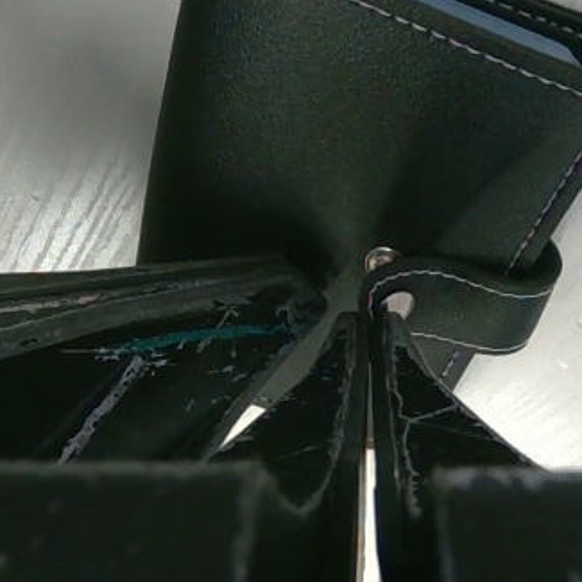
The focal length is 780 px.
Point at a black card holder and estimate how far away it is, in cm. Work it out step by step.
Pixel: (394, 106)
Opposite edges: (170, 66), (562, 215)
Span in pixels = √((562 − 170)² + (215 − 66)²) = 419 px
Actual span ≈ 7.5 cm
Depth = focal length × actual span / span in pixels = 780 × 7.5 / 419 = 14.0 cm
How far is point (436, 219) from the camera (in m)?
0.143
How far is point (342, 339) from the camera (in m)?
0.125
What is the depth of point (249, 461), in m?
0.080
